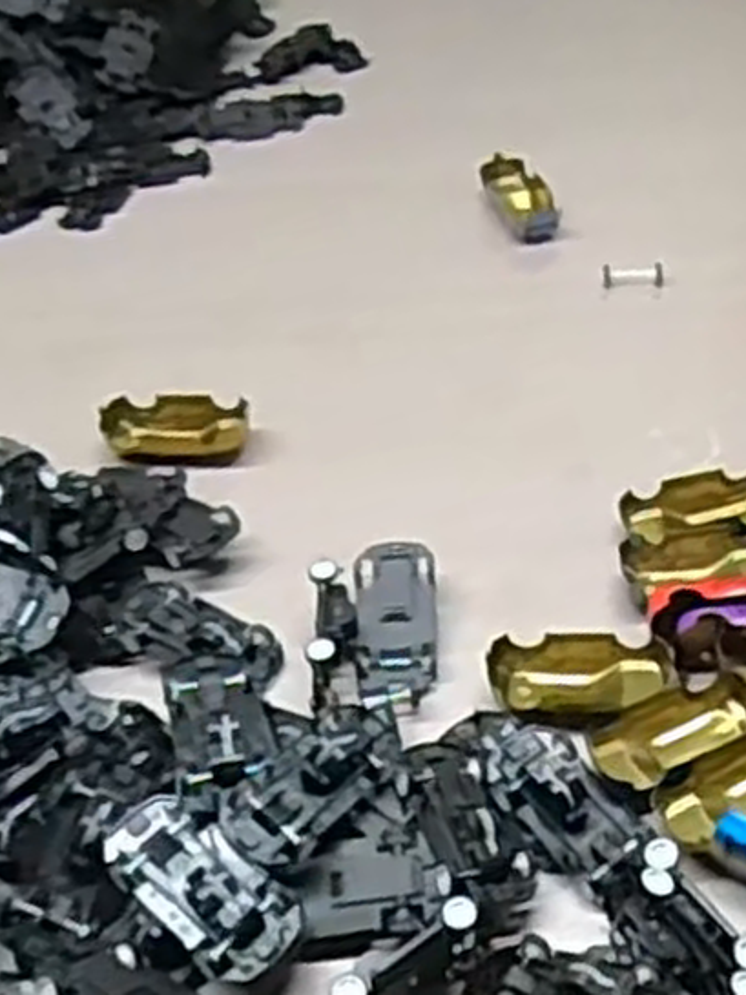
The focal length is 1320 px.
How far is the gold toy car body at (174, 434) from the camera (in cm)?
58.0
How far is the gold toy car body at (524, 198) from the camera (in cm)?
71.9
